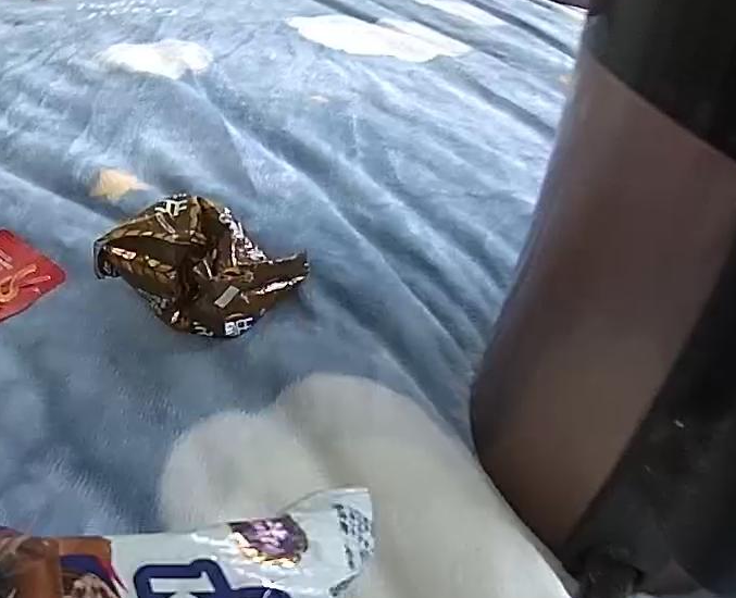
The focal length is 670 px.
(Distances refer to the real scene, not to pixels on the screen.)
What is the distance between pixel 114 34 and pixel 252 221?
0.41 metres

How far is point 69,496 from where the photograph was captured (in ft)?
0.66

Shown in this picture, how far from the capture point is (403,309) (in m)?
0.30

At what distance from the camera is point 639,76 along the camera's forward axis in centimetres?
15.6

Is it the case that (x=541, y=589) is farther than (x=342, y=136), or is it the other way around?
(x=342, y=136)

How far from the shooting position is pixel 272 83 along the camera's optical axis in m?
0.51

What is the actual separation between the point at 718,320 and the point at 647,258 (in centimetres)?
2.5

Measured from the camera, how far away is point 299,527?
0.10 metres

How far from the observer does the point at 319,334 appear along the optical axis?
0.28 meters

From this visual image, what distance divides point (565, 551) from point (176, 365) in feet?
0.54

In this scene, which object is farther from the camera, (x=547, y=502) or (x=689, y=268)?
(x=547, y=502)

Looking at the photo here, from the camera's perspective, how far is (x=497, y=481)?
0.813 ft

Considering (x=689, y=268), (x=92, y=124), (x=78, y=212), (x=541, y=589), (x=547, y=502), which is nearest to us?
(x=689, y=268)

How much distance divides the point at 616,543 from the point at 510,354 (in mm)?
78

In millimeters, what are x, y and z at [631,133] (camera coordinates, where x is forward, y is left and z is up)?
(164, -71, 46)

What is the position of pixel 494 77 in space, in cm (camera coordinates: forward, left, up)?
(58.7, -12.4, 20.4)

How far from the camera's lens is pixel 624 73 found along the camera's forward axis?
0.16 metres

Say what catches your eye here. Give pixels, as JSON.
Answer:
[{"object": "tall dark brown appliance", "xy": [734, 234]}]
